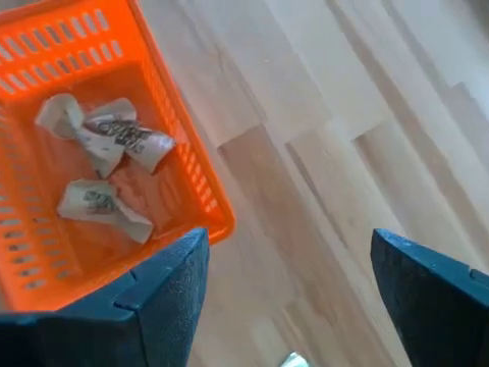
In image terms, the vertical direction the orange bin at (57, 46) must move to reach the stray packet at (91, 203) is down.
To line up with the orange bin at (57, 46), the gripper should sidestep left.
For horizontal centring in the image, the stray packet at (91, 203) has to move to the right.
